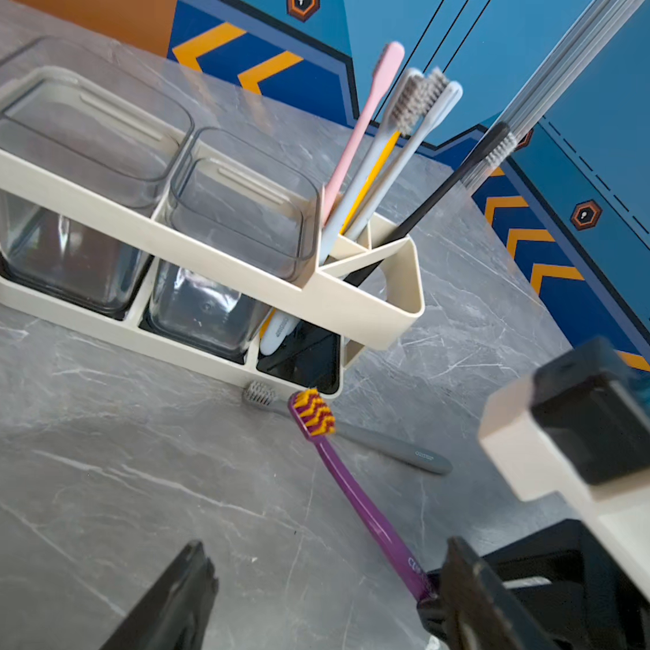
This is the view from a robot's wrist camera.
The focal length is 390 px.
[INFO] hand-frame displacement to the white toothbrush near (446, 90) (cm; positive means right and down and forward): [5.4, -10.3, 14.4]
[INFO] end effector lateral offset to the white holder near (315, 297) (cm; count right as positive): -0.7
[INFO] the grey handle near (396, 448) side-to-side offset from the fingertips (cm; positive means right): 5.3
[INFO] remaining stroke from fingertips to the grey handle near (396, 448) (cm): 17.4
[INFO] the grey toothbrush near (261, 398) side relative to gripper (left/right): left
